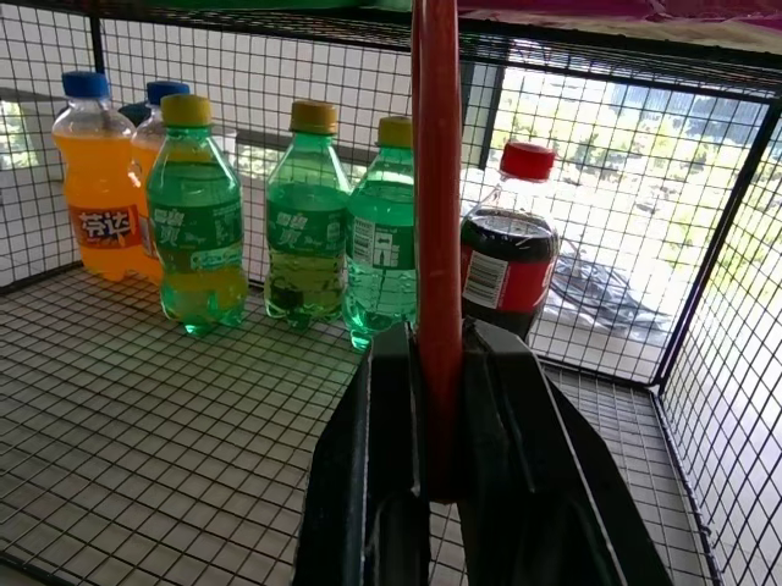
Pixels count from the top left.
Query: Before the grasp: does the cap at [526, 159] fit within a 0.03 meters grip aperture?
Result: Yes.
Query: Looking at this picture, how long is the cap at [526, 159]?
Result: 0.028 meters.
